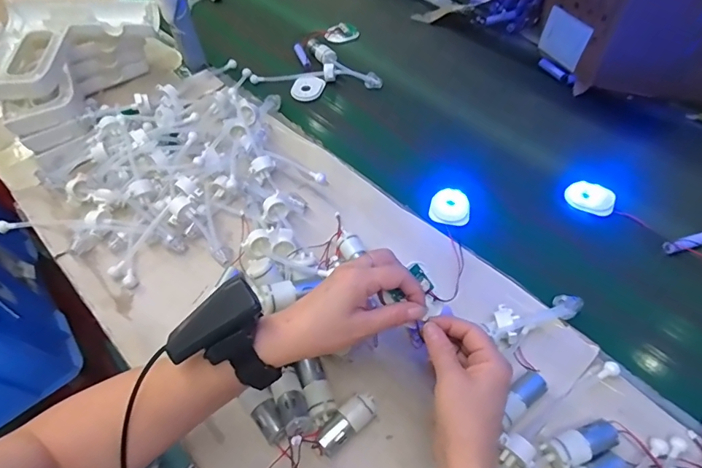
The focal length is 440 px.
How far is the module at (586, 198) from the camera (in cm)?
55.5
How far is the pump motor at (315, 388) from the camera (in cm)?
41.3
